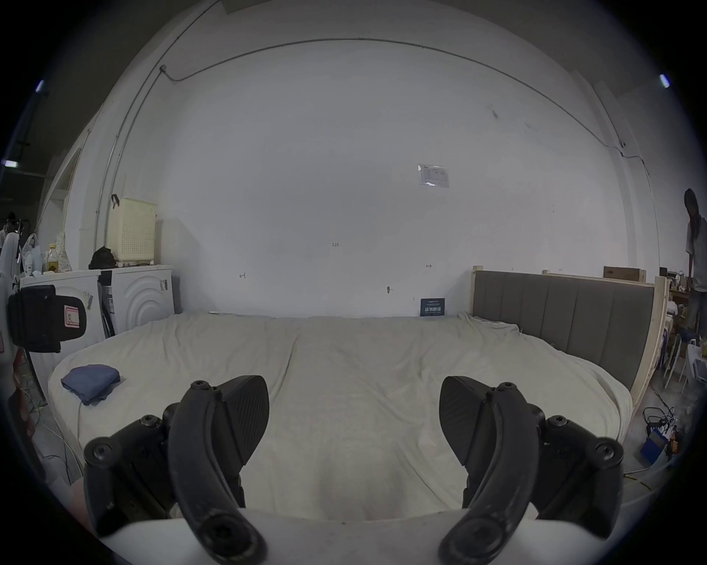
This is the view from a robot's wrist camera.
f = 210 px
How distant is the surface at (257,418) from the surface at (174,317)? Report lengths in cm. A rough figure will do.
137

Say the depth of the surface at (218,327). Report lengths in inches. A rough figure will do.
36

